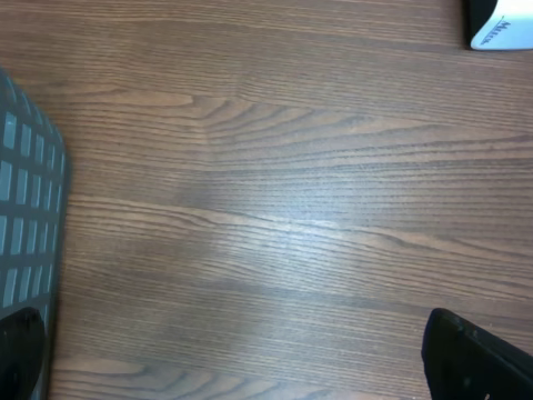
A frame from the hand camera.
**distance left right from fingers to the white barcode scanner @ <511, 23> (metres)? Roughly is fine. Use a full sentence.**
Relative to the jaws, the side-to-side position of the white barcode scanner @ <511, 23> is 0.28 metres right.

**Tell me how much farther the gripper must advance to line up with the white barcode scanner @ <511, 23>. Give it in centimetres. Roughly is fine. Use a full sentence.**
Along where the gripper points, the separation between its tips and the white barcode scanner @ <511, 23> is 32 centimetres.

